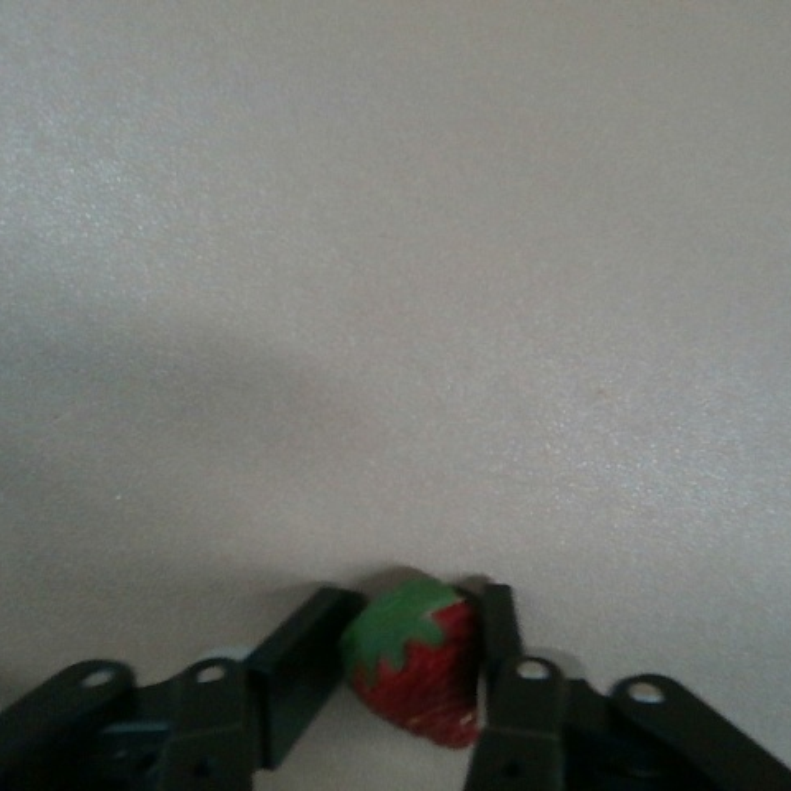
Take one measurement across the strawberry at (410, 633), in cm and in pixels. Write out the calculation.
Real span: about 3.1 cm
Edge pixels: (406, 729), (413, 579)
Span in the image = sqrt((413 - 406)^2 + (729 - 579)^2) = 150 px
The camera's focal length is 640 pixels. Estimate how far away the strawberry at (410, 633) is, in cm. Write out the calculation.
Depth = focal length * real span / span in the image = 640 * 3.1 / 150 = 13.2 cm
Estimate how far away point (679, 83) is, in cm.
16.5
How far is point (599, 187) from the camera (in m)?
0.162
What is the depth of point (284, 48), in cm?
15.0
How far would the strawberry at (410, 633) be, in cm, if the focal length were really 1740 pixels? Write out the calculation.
Depth = focal length * real span / span in the image = 1740 * 3.1 / 150 = 36.0 cm
